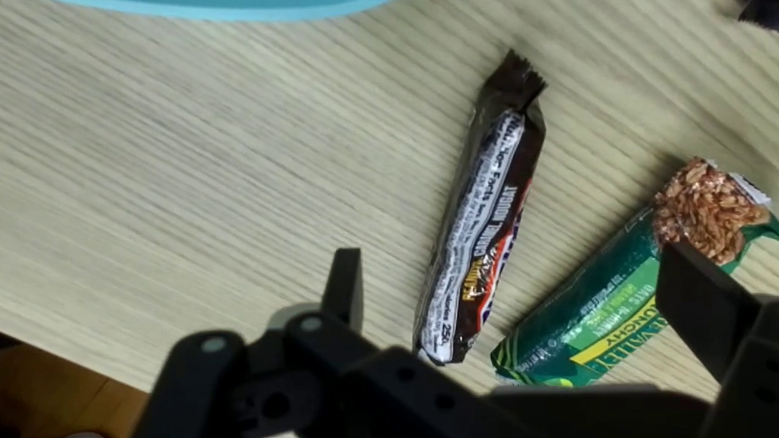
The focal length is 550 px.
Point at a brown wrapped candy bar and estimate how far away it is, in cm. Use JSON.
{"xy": [481, 225], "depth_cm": 20.4}
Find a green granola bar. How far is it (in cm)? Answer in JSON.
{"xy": [591, 310], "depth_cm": 22.6}
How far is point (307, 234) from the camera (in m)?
0.24
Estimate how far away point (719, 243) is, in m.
0.21
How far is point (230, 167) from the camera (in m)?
0.23
